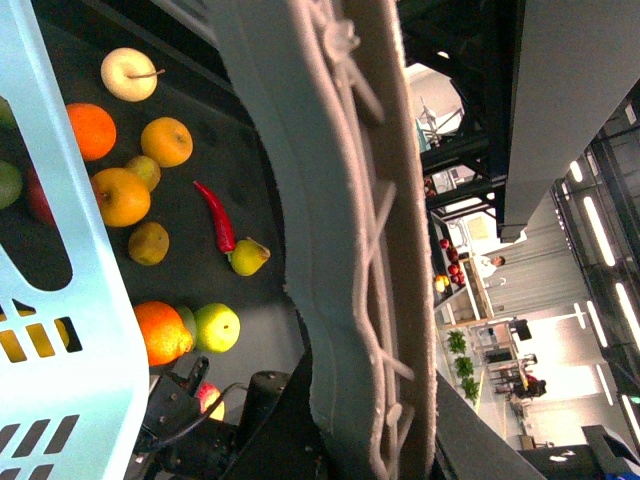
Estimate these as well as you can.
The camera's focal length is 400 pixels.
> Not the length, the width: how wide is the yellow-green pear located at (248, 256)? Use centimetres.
Something like 7.0 centimetres.
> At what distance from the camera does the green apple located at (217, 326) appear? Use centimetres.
The green apple located at (217, 326) sits about 62.4 centimetres away.
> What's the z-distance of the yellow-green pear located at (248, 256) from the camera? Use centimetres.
Estimated at 77.6 centimetres.
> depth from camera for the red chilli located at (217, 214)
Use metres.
0.766 metres or so.
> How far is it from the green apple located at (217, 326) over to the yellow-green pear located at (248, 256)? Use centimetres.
Looks like 18.6 centimetres.
